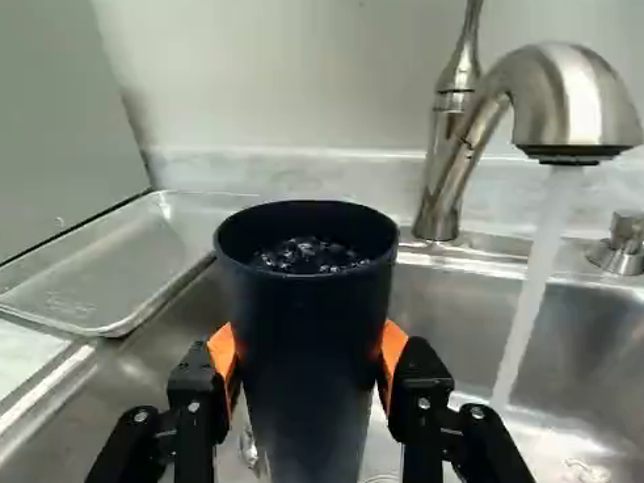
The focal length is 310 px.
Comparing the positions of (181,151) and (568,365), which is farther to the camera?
(181,151)

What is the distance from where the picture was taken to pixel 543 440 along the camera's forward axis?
1.219ft

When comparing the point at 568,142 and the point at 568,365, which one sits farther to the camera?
the point at 568,365

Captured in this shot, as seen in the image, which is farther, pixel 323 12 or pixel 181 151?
pixel 181 151

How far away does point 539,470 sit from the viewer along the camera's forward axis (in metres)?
0.348

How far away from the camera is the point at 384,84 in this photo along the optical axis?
44.5 cm

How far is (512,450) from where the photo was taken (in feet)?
0.336

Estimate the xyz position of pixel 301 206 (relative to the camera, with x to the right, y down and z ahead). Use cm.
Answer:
(-1.1, -1.7, 16.0)

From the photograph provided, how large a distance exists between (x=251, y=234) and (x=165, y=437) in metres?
0.090

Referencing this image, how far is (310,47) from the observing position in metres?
0.449

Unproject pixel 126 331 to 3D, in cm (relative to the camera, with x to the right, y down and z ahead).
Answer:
(-17.3, 8.0, 26.3)

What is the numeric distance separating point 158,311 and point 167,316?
0.044 feet

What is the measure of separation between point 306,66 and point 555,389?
525mm

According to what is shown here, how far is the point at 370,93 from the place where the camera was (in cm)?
45.5

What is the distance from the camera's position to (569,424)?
37.3 centimetres

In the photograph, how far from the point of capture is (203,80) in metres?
0.507

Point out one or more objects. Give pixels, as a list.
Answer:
- dark tapered cup (307,298)

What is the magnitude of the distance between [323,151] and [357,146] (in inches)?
2.03
